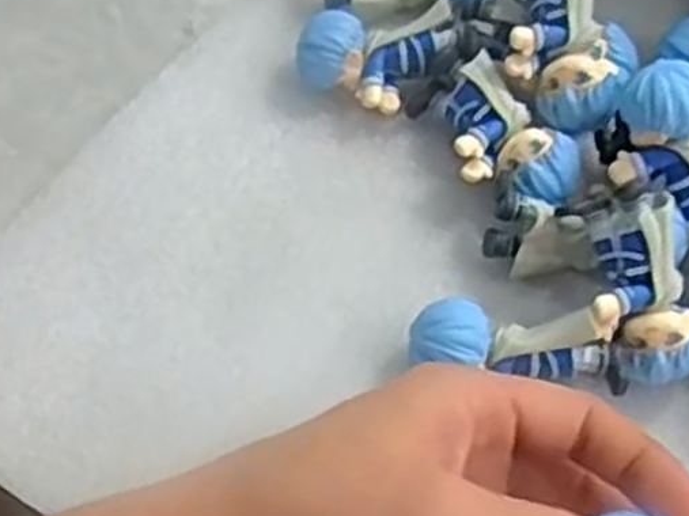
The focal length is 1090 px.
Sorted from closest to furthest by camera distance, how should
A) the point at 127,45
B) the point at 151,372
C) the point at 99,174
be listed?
the point at 151,372
the point at 99,174
the point at 127,45

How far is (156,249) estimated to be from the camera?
0.362 metres

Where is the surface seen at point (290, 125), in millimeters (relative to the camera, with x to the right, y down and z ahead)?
(-20, -47, 392)

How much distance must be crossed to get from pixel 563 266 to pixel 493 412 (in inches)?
4.33

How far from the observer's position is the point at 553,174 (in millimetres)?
362

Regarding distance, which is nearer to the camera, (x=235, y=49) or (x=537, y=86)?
(x=537, y=86)

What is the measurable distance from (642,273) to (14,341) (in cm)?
19.6

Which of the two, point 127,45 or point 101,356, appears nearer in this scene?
point 101,356

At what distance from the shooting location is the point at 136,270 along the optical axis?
358 mm

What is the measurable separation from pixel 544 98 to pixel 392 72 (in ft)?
0.180

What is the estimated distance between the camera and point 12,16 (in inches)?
16.41

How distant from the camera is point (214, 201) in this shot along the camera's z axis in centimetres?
37.2

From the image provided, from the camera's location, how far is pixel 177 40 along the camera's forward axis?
41.7cm

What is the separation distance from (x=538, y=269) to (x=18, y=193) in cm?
17.9

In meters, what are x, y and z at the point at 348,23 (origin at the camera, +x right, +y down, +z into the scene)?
(0.001, -0.082, 0.389)

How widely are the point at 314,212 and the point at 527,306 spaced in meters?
0.078

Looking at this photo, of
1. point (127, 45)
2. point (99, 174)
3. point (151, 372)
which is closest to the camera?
point (151, 372)

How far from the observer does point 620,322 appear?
1.091ft

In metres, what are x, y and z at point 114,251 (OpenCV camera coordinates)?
(-0.077, -0.002, 0.361)

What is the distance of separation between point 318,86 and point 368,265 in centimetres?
7.0

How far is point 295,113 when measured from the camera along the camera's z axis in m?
0.395

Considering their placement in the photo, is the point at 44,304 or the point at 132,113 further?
the point at 132,113

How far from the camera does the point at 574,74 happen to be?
365 millimetres
